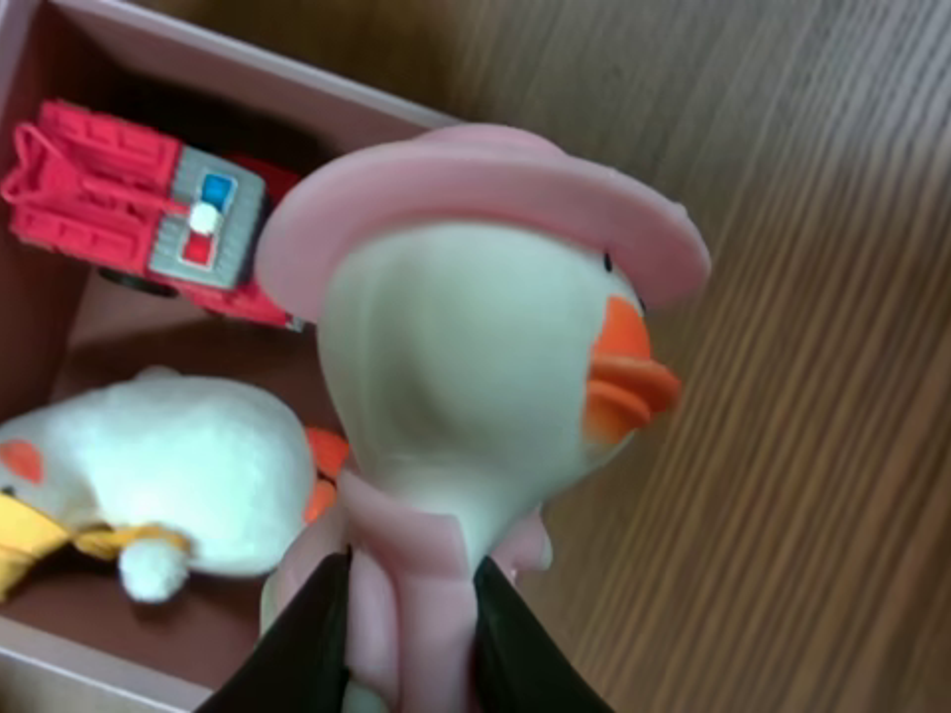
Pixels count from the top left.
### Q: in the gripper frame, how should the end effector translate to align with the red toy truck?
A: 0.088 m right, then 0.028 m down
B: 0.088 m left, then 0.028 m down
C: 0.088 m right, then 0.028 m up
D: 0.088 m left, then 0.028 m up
D

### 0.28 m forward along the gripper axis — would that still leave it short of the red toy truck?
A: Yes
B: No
B

